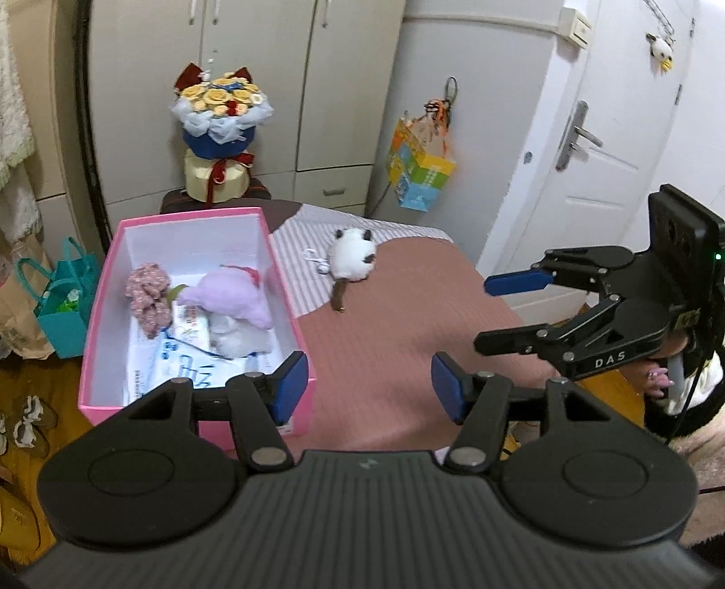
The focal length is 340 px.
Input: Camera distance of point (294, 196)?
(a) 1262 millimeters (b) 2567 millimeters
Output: a
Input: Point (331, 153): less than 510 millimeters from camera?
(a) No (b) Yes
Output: a
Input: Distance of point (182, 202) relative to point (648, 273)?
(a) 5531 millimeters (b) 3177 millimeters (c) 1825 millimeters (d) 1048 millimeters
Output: d
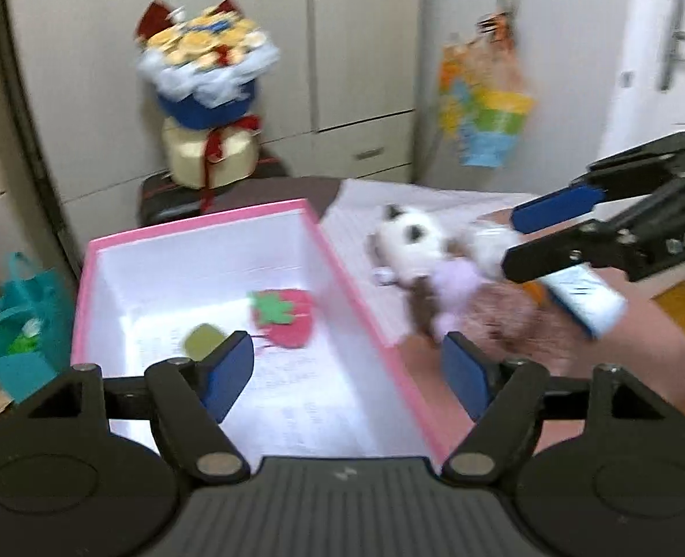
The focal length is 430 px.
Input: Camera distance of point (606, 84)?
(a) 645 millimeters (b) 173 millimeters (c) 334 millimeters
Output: a
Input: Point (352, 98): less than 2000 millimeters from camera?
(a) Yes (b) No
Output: a
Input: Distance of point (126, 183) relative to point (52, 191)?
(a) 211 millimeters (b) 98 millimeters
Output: a
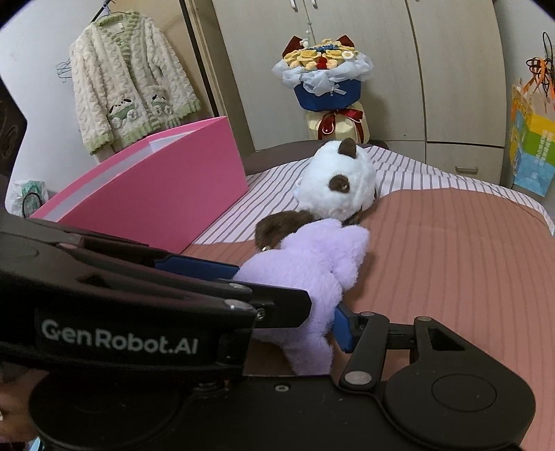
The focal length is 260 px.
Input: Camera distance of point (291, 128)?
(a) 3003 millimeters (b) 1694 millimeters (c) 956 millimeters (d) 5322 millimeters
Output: c
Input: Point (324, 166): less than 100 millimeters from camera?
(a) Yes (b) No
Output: b
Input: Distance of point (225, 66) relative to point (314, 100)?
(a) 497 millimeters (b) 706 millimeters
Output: b
